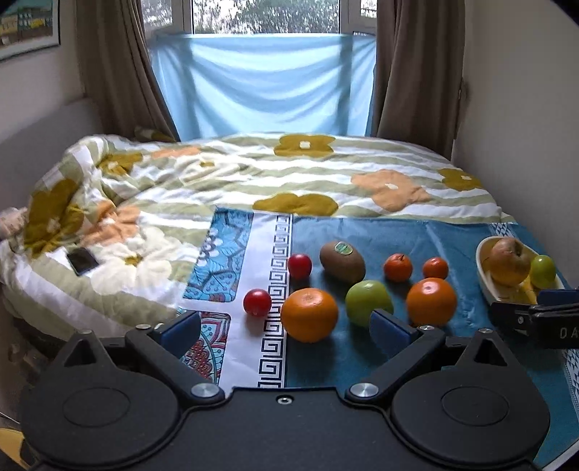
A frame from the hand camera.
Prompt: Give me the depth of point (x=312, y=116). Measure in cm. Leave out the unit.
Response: 148.8

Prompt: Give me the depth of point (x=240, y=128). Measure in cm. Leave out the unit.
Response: 152.0

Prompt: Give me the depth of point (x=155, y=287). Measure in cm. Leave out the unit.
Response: 56.4

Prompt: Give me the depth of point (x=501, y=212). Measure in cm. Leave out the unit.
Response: 76.7

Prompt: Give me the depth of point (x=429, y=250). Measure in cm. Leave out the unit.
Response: 37.9

